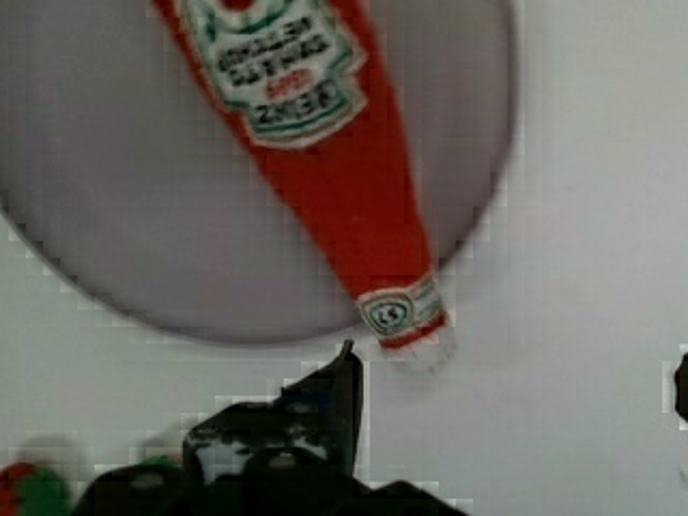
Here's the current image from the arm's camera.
Query: Which of pixel (261,471) and pixel (557,39) is at the greater distance from the camera? Answer in a sentence.
Result: Between pixel (261,471) and pixel (557,39), the object deeper in the scene is pixel (557,39).
Query: Camera distance of pixel (400,489)? Answer in a sentence.
Result: The scene depth at pixel (400,489) is 3 inches.
Query: how far away is pixel (648,93) from the camera in this shot
Answer in a sentence.
Result: Pixel (648,93) lies at roughly 11 inches from the camera.
Query: Work out how far pixel (663,158) is from pixel (261,471). Answer in a sentence.
Result: Taking depth into account, pixel (663,158) and pixel (261,471) are 10 inches apart.
